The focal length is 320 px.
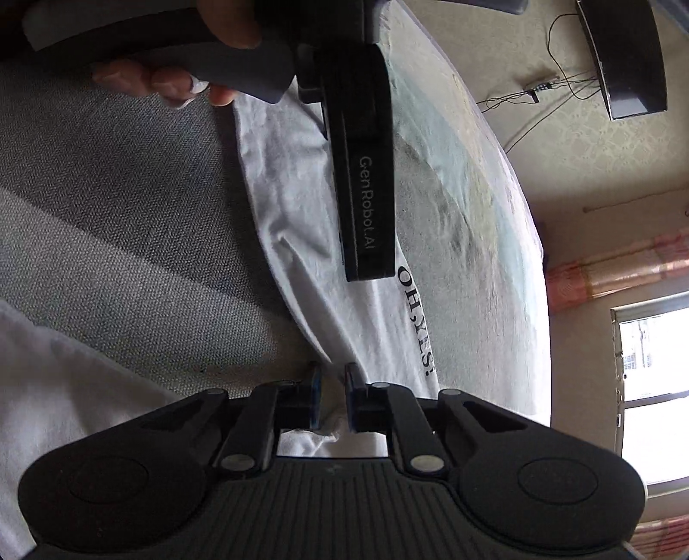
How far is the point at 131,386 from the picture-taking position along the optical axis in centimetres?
10.3

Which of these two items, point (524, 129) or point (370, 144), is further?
point (524, 129)

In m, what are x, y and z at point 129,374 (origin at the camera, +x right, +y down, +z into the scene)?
(-0.078, 0.030, 0.103)

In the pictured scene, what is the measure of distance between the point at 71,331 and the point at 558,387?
2.495 meters

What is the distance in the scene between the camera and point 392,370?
0.730 ft

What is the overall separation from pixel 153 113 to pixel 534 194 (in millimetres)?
2372

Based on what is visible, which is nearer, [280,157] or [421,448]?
[421,448]

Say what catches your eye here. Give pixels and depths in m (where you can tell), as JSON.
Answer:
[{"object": "dark screen", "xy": [625, 56]}, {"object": "T-shirt", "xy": [301, 194], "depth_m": 0.184}]

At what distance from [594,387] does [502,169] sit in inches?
73.74

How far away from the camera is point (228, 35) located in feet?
0.244

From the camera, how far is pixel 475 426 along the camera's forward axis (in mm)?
68

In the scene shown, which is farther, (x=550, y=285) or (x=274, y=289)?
(x=550, y=285)

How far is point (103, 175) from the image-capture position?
10.7 cm

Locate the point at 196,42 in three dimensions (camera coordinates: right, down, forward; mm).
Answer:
(-50, -93, 83)

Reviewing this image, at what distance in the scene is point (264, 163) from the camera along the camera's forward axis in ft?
0.551

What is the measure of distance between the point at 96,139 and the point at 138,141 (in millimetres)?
22

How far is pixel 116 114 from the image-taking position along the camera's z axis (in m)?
0.111

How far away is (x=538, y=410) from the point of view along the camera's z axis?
720 mm
